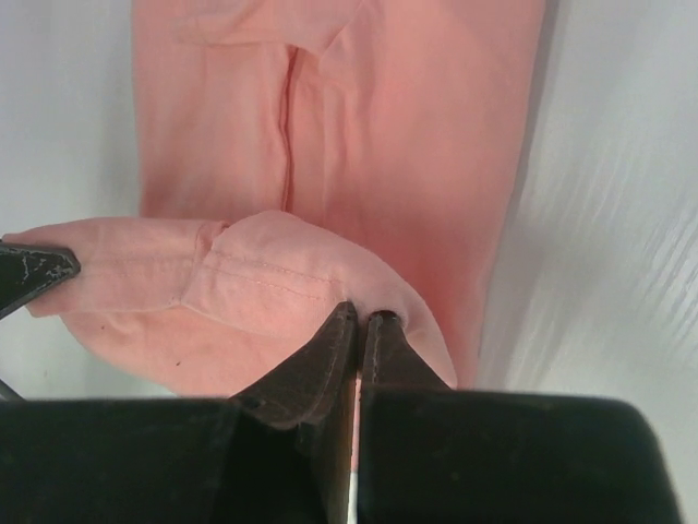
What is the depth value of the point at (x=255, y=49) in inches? About 9.2 in
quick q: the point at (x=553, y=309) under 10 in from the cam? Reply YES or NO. YES
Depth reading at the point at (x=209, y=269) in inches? About 7.7 in
